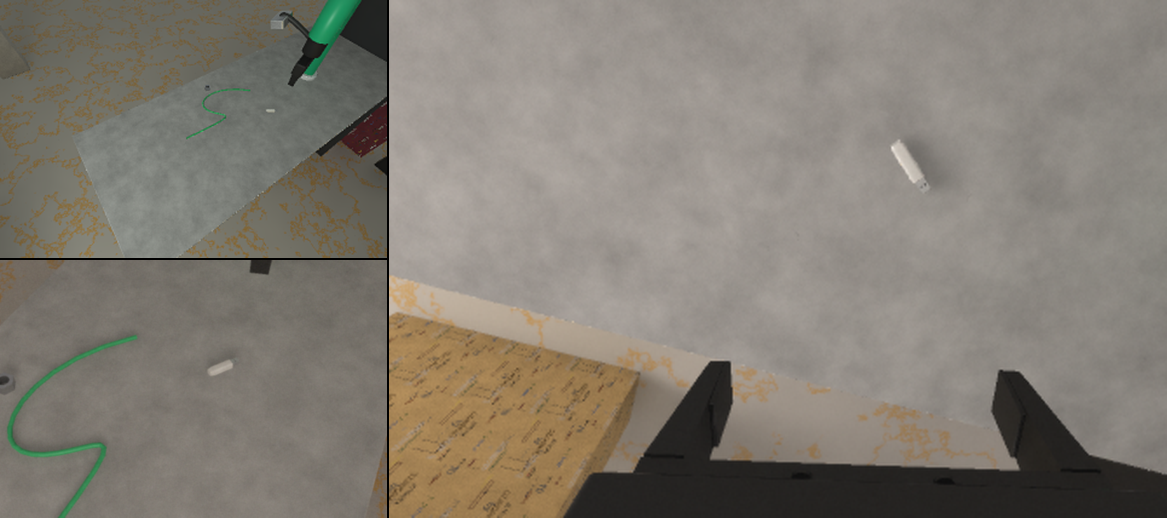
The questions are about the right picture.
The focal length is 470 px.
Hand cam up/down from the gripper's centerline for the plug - up
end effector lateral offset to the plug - right by 2 inches
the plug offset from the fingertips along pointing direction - 10 inches
